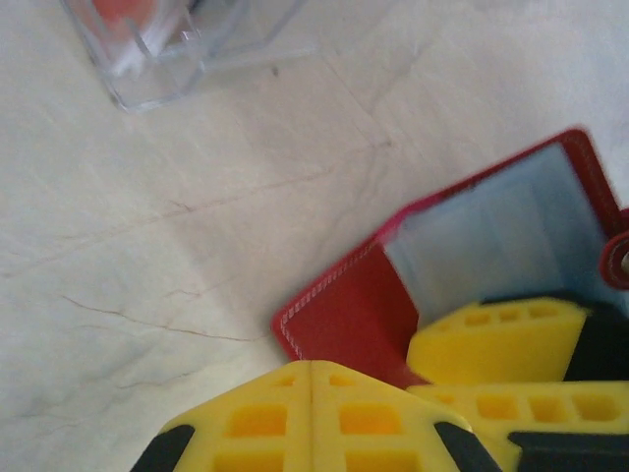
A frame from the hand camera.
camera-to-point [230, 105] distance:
0.144 m
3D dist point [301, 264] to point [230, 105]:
0.065 m
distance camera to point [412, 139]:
0.186 m
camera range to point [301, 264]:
0.150 m
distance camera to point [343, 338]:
0.152 m
